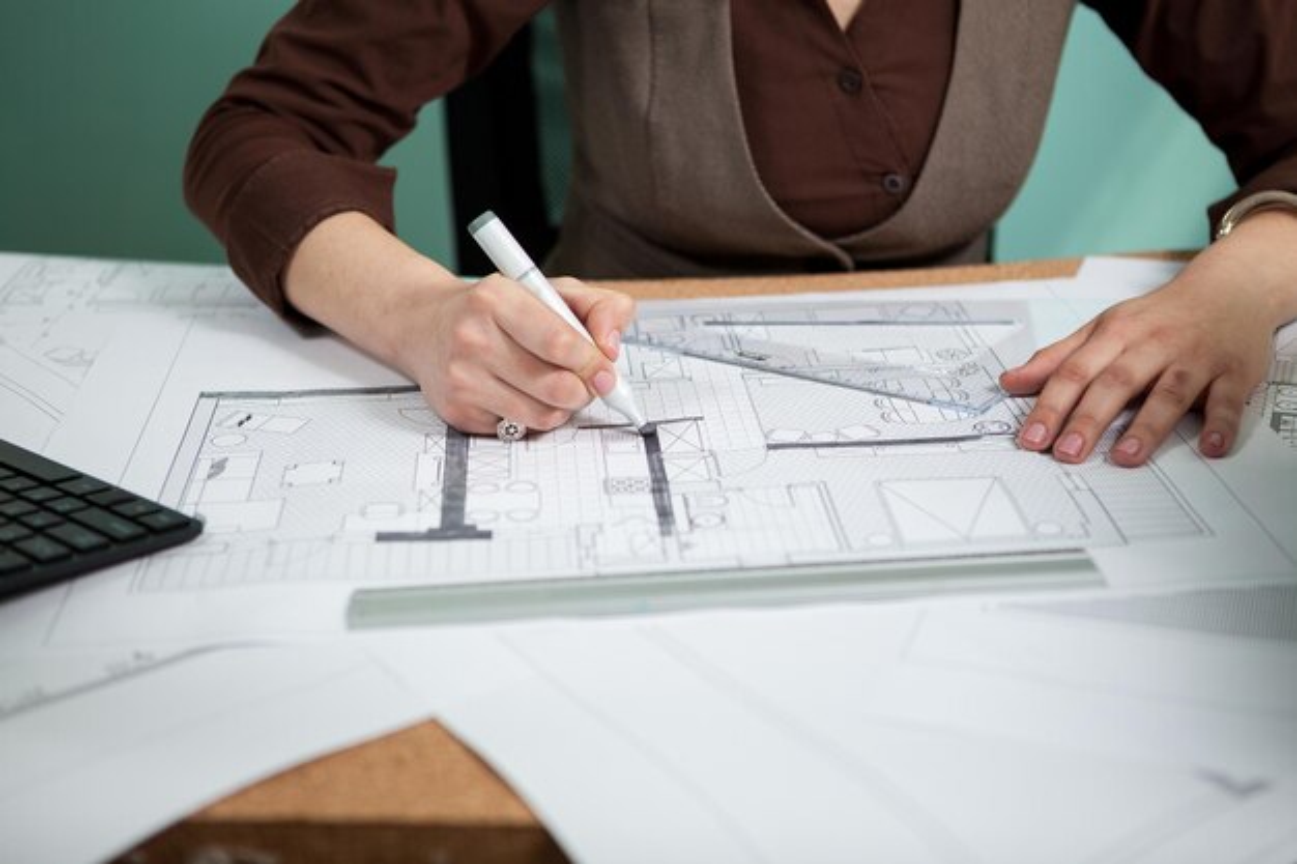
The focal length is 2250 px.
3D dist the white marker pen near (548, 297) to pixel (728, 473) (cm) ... 13
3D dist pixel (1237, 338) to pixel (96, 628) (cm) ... 57
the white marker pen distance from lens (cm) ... 107
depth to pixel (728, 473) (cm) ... 103
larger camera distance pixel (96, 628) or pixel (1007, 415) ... pixel (1007, 415)
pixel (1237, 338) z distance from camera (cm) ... 112
